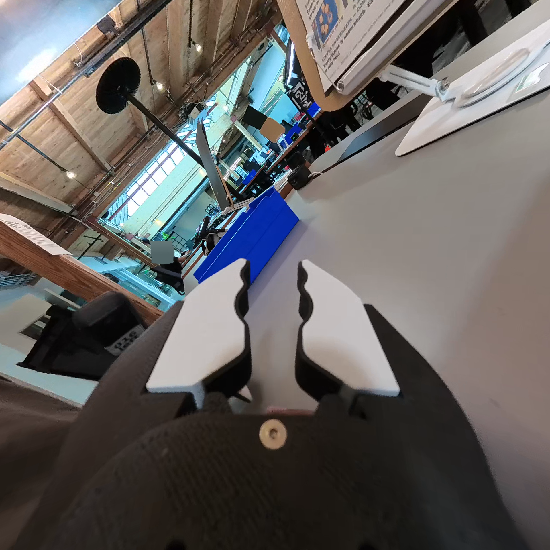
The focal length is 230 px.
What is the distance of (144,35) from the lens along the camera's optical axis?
147.27 inches

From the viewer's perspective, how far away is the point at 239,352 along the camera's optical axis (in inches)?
2.89

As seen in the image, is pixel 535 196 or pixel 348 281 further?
pixel 348 281

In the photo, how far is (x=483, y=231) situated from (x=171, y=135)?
2.132 metres

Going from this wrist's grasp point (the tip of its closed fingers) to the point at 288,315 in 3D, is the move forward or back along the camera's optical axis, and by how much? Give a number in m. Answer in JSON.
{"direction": "forward", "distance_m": 0.182}

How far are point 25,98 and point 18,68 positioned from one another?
1899 millimetres

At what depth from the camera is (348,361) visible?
0.071m

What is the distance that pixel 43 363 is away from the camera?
3.151ft

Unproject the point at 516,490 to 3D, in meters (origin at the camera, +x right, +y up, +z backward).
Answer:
(0.101, -0.090, -0.097)

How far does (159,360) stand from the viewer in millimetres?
70

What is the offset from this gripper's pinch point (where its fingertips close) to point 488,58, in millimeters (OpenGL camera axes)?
(327, 325, -208)

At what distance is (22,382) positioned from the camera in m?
2.369

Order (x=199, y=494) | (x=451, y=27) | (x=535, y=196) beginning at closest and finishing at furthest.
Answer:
(x=199, y=494), (x=535, y=196), (x=451, y=27)

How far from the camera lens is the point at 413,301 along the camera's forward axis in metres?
0.190

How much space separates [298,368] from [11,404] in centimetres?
41.0

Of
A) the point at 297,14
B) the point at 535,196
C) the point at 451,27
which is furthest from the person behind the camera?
the point at 451,27

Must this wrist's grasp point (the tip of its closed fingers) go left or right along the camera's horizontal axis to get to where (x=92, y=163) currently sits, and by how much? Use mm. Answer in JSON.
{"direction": "left", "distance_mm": 3863}

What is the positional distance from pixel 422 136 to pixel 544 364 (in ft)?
1.169

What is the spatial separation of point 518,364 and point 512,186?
5.98 inches

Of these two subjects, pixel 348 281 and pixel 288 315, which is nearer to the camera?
pixel 348 281

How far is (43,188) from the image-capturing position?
418.7cm

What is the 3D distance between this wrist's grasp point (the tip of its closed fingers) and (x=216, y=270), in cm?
36.9

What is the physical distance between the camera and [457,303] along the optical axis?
0.534ft

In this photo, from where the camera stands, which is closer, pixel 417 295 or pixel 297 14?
pixel 417 295

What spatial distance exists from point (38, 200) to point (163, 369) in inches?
220.42

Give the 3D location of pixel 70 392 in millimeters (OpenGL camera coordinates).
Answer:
(-2838, -1635, -3200)

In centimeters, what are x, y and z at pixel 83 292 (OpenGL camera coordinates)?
(-137.1, -12.8, -165.2)
